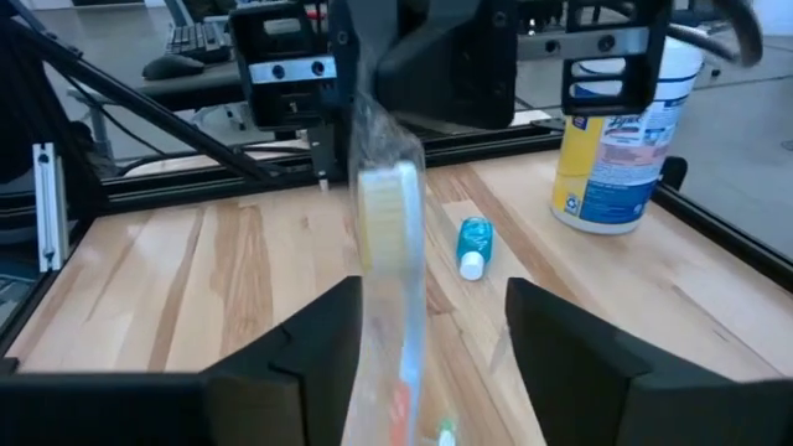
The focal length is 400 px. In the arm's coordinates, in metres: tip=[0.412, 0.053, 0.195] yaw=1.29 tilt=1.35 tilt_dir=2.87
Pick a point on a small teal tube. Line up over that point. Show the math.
Small teal tube: at (472, 245)
Going straight down, the gripper lands: below the image
Offset right in the image: about 0.061 m
Offset up in the image: about 0.271 m
Image right, in the arm's axes = (cos(yaw), sin(yaw)) = (cos(1.29), sin(1.29)) = (0.277, 0.961)
Image up, in the arm's axes = (-sin(yaw), cos(yaw)) = (-0.961, 0.277)
Move = offset right * image right + offset up * image up = 0.061 * (0.277, 0.961) + 0.271 * (-0.961, 0.277) = (-0.244, 0.134) m
New position = tip + move = (0.412, 0.053) + (-0.244, 0.134) = (0.168, 0.187) m
Length of the move = sqrt((-0.244)^2 + 0.134^2) = 0.278 m
Lined up before moving (within 0.02 m)? 0.278 >= 0.02, so no
